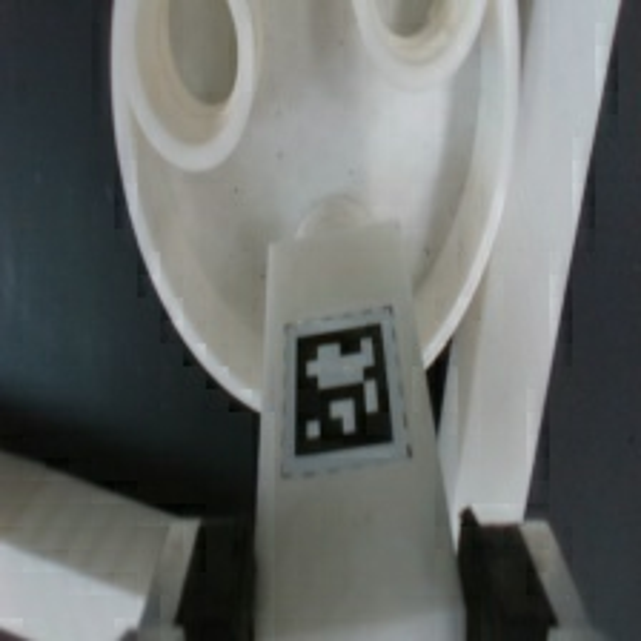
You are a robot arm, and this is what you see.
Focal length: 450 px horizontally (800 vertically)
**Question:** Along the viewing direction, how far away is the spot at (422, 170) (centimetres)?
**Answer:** It's about 14.7 cm away.

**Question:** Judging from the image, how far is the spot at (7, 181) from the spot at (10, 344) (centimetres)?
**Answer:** They're about 3.6 cm apart.

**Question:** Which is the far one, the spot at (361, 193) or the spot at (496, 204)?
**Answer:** The spot at (361, 193) is farther.

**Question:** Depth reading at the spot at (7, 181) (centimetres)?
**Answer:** Approximately 16.6 cm.

